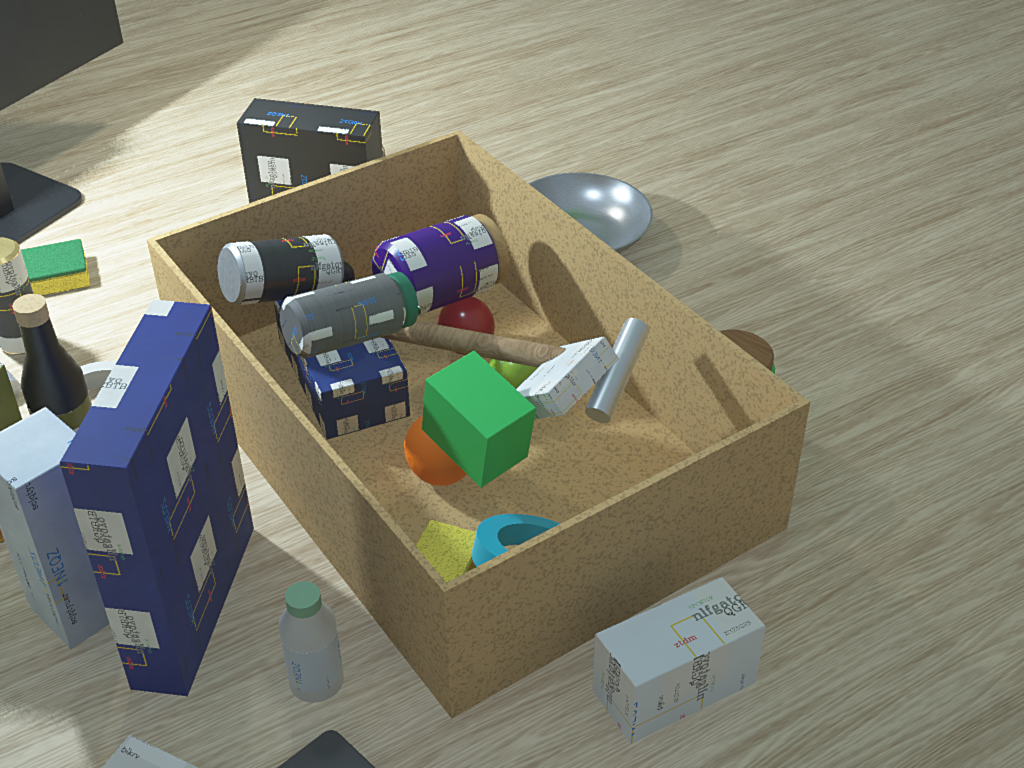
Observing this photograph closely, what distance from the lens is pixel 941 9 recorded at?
2245mm

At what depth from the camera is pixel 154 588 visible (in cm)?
111.6

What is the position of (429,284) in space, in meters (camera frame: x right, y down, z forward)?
(-0.089, -0.107, 1.460)

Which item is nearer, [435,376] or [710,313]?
[435,376]

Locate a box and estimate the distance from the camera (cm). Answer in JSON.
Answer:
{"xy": [162, 495], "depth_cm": 110.5}

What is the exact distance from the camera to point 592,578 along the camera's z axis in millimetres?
1200

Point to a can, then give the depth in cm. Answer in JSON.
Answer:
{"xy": [278, 268], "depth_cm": 143.1}

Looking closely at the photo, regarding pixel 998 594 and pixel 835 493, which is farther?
pixel 835 493

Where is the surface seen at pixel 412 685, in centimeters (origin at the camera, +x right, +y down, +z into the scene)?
(-9.0, 27.1, 121.9)

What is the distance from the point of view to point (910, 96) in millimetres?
2025

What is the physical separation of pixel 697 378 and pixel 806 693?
339mm

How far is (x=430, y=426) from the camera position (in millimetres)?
1338

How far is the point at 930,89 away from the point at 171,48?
1183 millimetres

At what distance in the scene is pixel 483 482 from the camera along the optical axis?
4.310ft

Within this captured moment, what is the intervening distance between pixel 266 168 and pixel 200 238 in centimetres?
16.7

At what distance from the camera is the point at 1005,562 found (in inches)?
52.18

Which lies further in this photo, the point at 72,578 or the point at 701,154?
the point at 701,154

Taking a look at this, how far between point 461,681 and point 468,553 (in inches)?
6.40

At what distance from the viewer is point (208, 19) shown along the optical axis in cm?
223.6
